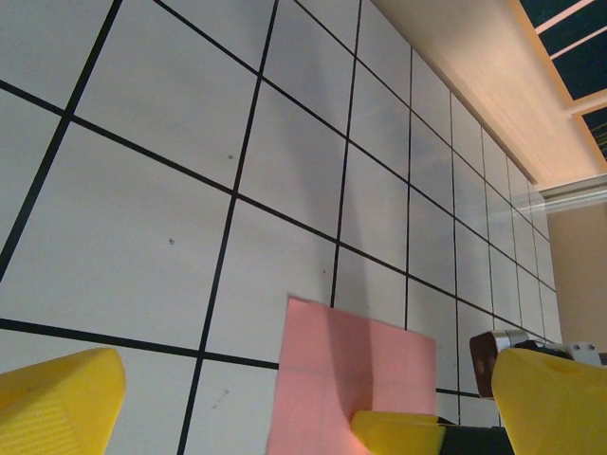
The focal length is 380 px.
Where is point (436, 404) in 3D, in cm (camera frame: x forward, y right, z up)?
(35.4, 12.8, -16.6)

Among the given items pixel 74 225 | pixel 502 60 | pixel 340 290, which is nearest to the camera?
pixel 74 225

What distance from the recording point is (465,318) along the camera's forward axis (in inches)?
16.83

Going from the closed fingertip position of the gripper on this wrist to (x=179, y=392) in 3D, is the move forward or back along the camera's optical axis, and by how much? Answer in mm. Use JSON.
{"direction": "forward", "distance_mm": 101}

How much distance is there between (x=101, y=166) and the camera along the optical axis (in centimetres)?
19.0

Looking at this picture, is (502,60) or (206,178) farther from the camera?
(502,60)

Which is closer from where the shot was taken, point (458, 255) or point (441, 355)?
point (441, 355)

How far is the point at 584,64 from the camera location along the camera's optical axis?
1.670ft

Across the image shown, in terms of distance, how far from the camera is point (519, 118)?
0.616 meters

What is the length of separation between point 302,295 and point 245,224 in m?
0.066

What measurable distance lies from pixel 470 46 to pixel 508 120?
0.605ft

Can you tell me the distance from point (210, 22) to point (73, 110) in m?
0.121

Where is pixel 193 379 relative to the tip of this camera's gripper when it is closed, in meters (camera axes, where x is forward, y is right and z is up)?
(0.107, -0.059, -0.047)

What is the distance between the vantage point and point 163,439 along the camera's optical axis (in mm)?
185

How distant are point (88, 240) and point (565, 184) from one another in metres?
0.896

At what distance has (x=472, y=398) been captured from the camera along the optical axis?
0.403m

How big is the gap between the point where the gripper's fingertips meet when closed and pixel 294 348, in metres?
0.164

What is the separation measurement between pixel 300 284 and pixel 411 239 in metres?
0.163

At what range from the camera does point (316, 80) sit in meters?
0.325

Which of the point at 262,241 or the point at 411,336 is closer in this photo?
the point at 262,241

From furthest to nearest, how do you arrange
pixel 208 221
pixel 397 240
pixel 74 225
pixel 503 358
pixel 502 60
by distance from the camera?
pixel 502 60 > pixel 397 240 > pixel 208 221 > pixel 74 225 > pixel 503 358

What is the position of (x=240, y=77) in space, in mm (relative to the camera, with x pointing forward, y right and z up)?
(267, -44, 109)

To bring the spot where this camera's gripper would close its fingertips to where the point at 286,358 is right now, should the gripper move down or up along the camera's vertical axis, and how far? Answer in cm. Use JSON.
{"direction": "down", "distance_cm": 5.0}

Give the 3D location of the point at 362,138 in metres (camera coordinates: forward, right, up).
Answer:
(0.356, 0.058, 0.086)

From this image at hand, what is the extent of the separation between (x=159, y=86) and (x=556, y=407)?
233 millimetres

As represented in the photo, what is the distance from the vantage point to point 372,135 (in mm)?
369

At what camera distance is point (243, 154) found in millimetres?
254
